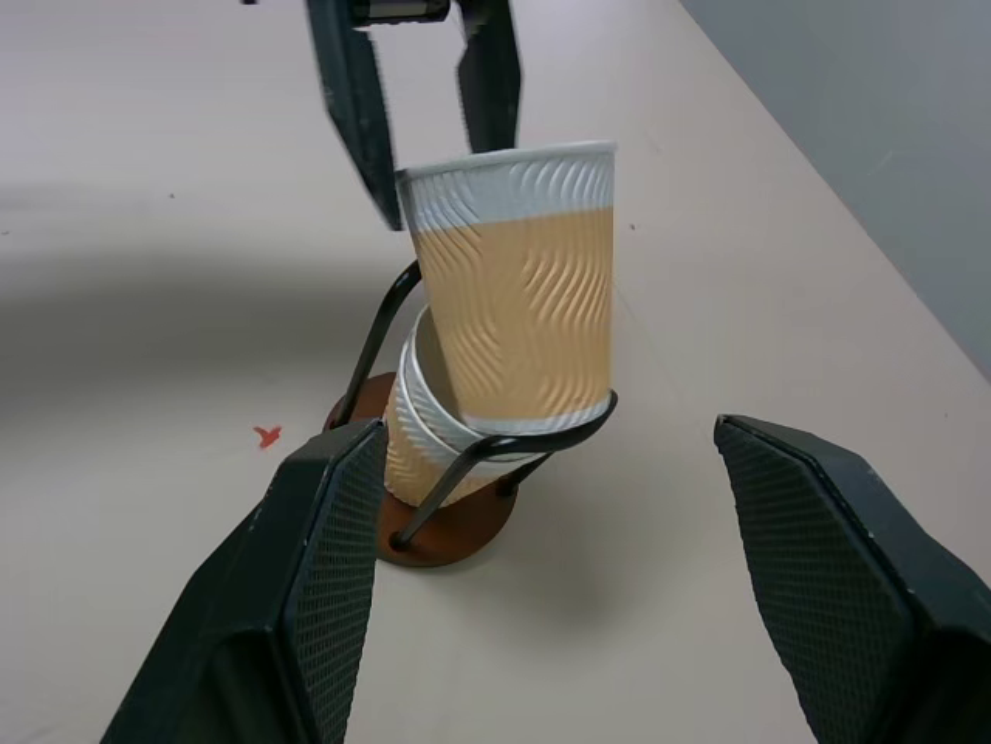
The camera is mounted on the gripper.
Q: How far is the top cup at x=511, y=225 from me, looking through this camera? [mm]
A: 176
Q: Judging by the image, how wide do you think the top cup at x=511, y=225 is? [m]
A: 0.059
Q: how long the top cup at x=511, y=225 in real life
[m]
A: 0.090
